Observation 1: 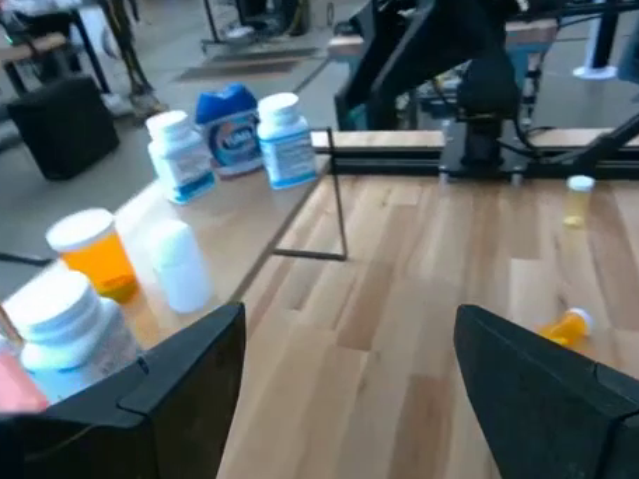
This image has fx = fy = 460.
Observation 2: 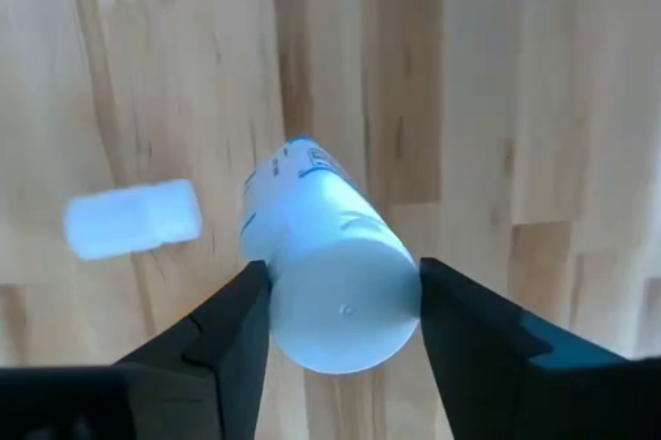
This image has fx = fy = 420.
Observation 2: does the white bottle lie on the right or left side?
left
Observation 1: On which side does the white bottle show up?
left
